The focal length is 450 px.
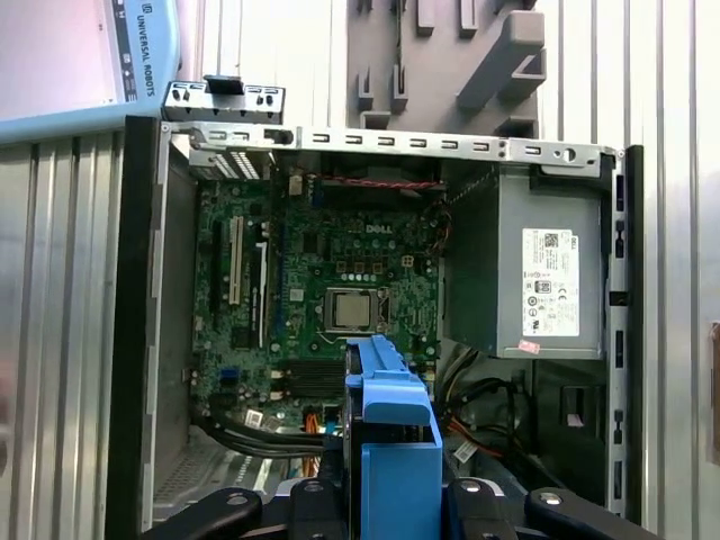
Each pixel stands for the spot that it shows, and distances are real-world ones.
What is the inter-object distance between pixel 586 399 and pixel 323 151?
258 millimetres

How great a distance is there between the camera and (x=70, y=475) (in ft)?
1.45

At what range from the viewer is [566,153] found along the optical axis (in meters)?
0.32

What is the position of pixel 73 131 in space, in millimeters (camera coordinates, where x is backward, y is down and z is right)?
(-433, -142, -282)

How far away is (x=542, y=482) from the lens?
0.37 meters

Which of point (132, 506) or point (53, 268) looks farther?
point (53, 268)

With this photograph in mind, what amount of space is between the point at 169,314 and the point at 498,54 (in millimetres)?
352

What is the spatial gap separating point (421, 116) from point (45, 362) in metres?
0.46

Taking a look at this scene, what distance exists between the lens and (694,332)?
0.49 meters

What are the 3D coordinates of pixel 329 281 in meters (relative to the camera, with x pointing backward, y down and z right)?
(-0.449, 0.006, -0.031)

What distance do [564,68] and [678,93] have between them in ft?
0.46

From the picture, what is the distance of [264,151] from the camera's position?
34.4 cm

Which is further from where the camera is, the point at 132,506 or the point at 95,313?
the point at 95,313

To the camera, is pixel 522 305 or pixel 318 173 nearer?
pixel 522 305

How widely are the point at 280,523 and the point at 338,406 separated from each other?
1.132 ft

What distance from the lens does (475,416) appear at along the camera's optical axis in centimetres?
46.4

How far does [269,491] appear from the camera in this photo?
0.35m

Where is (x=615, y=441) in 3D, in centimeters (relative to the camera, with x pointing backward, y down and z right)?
(-31.1, 11.7, 18.0)

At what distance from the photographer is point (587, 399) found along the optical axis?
32.1 centimetres

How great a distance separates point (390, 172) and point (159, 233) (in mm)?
162

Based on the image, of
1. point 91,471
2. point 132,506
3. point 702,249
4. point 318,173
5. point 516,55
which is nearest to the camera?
point 132,506

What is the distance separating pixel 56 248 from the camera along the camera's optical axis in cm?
45.0

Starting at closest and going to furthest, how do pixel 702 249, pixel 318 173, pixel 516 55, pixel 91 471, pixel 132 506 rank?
1. pixel 132 506
2. pixel 318 173
3. pixel 516 55
4. pixel 91 471
5. pixel 702 249
